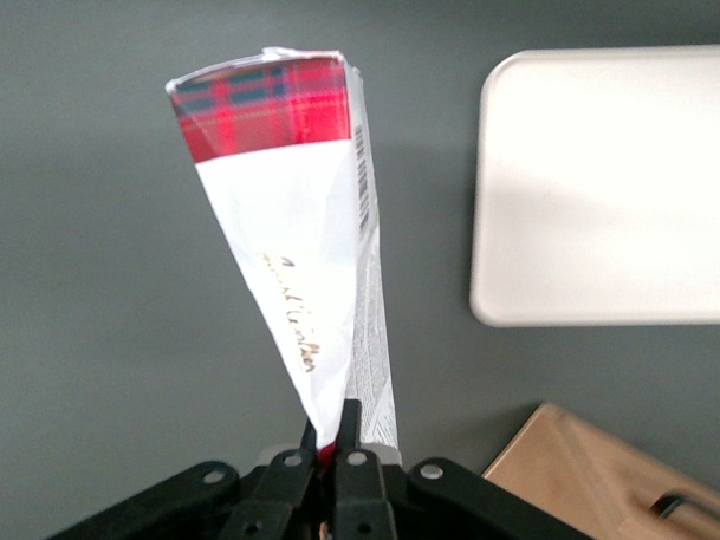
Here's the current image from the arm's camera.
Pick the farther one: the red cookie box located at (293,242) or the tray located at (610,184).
The tray.
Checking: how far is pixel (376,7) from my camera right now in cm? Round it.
Depth: 40 cm.
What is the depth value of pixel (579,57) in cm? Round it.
Its depth is about 40 cm.
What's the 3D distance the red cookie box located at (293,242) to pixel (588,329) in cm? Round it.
Straight line: 46 cm.
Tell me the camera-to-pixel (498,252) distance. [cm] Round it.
Pixel (498,252) sits about 47 cm away.
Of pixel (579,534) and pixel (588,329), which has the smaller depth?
That's pixel (579,534).
